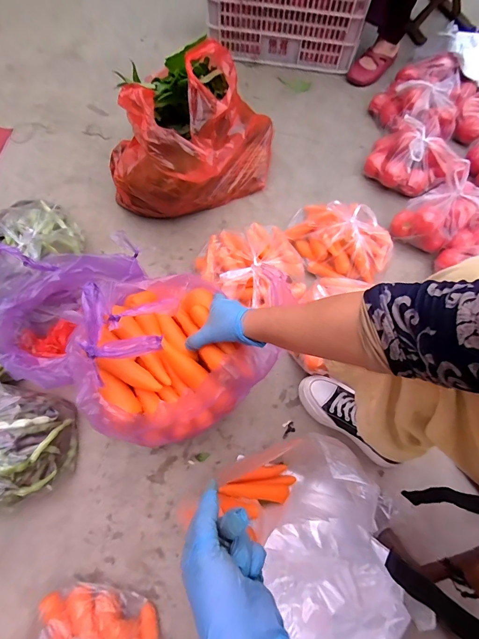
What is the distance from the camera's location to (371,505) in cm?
46.6

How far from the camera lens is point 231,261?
2.740 ft

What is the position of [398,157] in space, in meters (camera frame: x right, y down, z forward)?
(0.433, -0.442, 0.934)

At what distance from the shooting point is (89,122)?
1.069 metres

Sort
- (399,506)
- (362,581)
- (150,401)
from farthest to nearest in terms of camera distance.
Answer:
(399,506) > (362,581) > (150,401)

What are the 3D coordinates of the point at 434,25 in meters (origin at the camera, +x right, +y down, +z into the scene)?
(0.627, -0.944, 1.103)

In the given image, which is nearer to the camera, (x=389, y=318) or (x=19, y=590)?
(x=389, y=318)

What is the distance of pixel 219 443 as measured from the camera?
0.733 meters

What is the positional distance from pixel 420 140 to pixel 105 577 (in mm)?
1219

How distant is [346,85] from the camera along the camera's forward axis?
1.135m

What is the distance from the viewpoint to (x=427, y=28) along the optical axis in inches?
44.01

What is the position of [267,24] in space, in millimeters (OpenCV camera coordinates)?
(87, -924, 1072)

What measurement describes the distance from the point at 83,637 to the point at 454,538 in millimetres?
688

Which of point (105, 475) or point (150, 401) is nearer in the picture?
point (150, 401)

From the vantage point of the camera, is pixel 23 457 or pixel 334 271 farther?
pixel 334 271

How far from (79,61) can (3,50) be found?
0.293 metres

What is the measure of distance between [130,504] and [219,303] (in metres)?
0.471

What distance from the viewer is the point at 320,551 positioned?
0.623 metres

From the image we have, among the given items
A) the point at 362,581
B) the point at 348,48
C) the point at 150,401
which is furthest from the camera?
the point at 348,48

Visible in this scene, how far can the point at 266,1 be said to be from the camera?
101.7 cm

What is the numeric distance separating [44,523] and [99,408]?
0.429m

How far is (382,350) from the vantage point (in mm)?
339

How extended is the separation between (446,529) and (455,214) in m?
0.692
